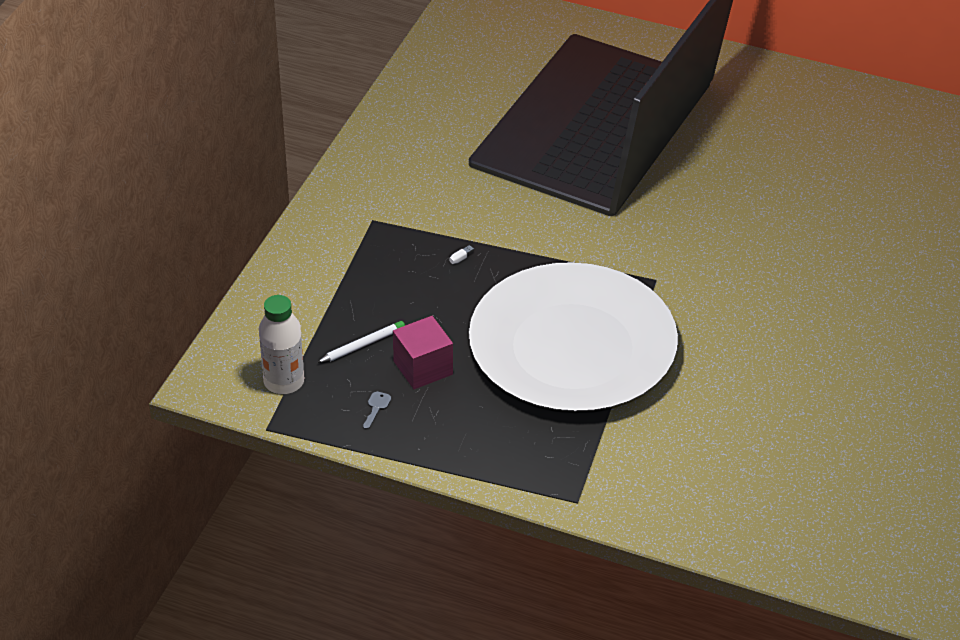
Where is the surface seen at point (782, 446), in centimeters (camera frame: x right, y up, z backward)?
(33.5, -14.0, -234.5)

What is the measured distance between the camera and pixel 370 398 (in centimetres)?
238.5

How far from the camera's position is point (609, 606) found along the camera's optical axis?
3370mm

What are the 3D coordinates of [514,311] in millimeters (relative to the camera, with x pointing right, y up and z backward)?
(40, 10, -2478)

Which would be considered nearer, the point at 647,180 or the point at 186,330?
the point at 647,180

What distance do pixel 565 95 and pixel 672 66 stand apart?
0.823 ft

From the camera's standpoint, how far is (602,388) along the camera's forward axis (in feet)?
7.85

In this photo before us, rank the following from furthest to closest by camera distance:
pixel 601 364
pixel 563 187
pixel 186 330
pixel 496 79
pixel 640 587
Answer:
pixel 640 587 → pixel 186 330 → pixel 496 79 → pixel 563 187 → pixel 601 364

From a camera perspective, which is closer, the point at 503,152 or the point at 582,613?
the point at 503,152

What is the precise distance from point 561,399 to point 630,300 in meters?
0.18

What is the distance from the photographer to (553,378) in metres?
2.41

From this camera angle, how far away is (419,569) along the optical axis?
342.1cm

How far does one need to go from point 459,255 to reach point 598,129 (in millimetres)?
298

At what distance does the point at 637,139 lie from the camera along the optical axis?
254.1 cm

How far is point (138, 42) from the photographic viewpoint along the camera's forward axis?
2776mm

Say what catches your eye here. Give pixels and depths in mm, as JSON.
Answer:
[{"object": "bottle", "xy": [281, 346], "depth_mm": 2340}, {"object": "pen", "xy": [361, 342], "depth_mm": 2439}]

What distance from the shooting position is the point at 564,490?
2294mm

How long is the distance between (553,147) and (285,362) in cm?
52.5
